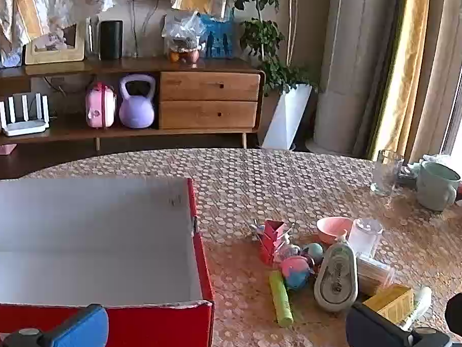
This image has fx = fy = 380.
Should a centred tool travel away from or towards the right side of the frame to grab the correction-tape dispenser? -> towards
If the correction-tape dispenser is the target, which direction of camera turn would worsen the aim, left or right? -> left
